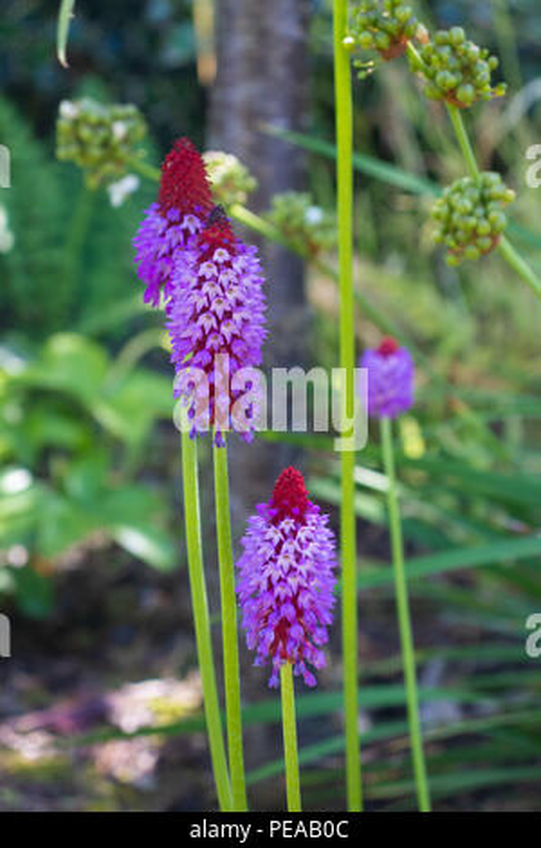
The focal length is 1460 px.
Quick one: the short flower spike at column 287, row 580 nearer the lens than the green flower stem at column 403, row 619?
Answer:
Yes
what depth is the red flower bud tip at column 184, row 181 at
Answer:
52.6 cm or so.
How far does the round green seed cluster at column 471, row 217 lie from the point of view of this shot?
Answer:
The round green seed cluster at column 471, row 217 sits about 59.9 cm away.
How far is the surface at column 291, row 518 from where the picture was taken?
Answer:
About 52.5 cm.
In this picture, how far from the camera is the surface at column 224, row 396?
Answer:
Close to 51.4 cm.
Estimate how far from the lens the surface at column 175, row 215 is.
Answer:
It's 53.2 cm away.
